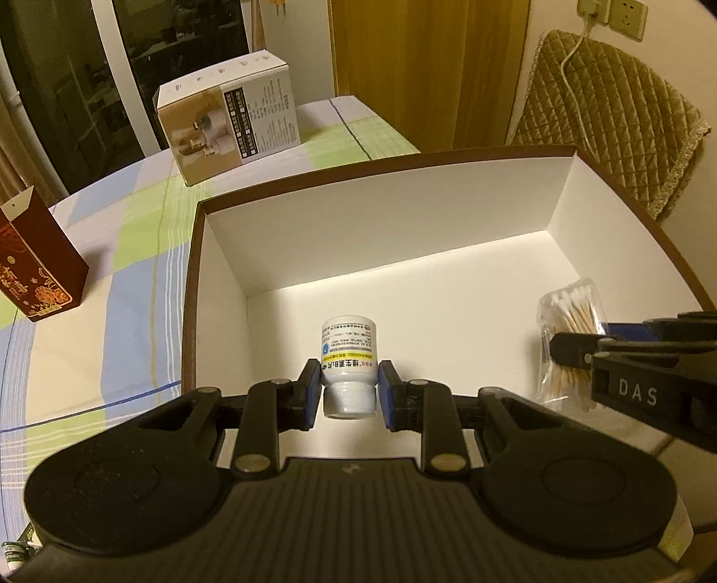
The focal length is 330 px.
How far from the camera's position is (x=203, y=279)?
0.201 metres

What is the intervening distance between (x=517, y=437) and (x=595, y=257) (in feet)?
0.995

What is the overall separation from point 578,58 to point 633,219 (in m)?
0.534

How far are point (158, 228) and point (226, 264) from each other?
20.3 centimetres

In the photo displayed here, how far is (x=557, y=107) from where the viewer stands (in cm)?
56.4

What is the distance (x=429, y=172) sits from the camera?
25.0 centimetres

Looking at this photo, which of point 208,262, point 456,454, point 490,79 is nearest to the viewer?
point 456,454

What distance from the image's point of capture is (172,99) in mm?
343

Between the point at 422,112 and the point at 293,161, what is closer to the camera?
the point at 293,161

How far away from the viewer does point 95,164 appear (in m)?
1.638

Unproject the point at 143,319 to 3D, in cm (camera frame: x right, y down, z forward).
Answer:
(-22.1, 3.6, 30.7)

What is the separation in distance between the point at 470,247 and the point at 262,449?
12.42 inches

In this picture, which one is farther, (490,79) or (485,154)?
(490,79)

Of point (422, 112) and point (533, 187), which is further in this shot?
point (422, 112)

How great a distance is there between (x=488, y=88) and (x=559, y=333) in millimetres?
784

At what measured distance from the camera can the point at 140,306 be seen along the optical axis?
318mm

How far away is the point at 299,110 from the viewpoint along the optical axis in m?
0.558

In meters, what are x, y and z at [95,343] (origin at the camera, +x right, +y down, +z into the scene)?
(-0.287, 0.064, 0.291)

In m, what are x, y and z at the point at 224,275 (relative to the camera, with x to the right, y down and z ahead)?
(-0.102, -0.009, 0.255)

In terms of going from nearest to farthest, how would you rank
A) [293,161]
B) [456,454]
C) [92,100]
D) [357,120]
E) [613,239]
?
[456,454] → [613,239] → [293,161] → [357,120] → [92,100]

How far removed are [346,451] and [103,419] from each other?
23.9 centimetres

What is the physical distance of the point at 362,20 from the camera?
0.477m

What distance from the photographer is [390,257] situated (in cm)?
31.9
